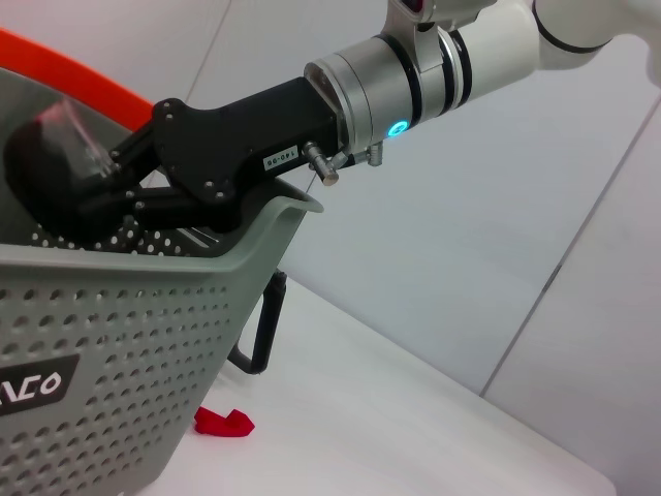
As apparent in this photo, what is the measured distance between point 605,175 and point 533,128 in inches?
4.40

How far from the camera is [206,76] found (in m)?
0.973

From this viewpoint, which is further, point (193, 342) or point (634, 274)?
point (634, 274)

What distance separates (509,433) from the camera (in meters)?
0.804

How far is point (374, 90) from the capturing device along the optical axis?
0.352 m

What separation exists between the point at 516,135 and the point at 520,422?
15.50 inches

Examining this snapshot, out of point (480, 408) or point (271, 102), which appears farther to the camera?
point (480, 408)

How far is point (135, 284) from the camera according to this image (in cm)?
24.2

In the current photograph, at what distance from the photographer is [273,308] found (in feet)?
1.711

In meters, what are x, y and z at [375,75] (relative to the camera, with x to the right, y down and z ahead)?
(0.029, -0.099, 0.353)

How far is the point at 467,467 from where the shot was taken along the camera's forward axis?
2.078 ft

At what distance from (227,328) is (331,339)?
1.568ft

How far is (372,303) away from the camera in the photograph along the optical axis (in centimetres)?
94.8

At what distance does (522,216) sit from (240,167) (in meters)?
0.622

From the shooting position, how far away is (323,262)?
975mm

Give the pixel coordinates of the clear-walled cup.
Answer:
[57,145]

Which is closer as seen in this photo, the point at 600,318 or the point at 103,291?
the point at 103,291

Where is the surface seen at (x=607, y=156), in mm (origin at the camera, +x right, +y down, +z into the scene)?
(372, -126, 831)
